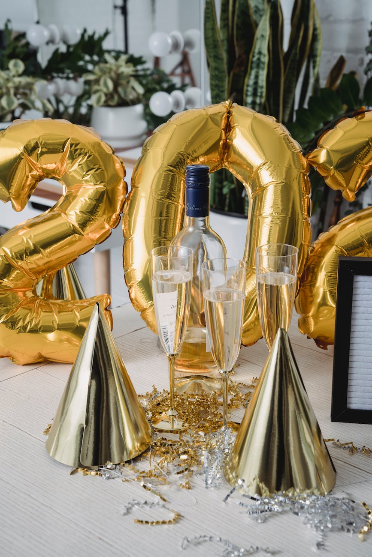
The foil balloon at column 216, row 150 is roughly 11 in across.
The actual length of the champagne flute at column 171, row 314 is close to 8 in.
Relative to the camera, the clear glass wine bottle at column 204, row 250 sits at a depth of 49 in.
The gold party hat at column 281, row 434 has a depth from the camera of 39 in.
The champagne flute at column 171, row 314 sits 42 in from the camera.
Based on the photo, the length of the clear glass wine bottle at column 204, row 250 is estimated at 12 in.
